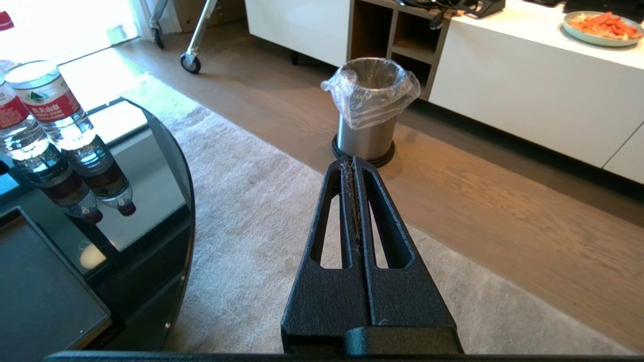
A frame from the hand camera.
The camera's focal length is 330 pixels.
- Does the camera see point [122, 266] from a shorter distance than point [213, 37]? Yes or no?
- Yes
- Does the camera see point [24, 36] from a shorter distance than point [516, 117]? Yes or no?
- No
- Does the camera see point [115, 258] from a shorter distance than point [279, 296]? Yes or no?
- Yes
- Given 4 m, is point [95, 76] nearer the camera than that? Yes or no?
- Yes
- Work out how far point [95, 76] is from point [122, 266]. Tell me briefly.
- The estimated distance from point [122, 266] to point [95, 76] is 1.628 m.
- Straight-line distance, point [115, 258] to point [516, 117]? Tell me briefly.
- The actual distance between point [115, 258] and point [516, 117] is close to 1.169 m.
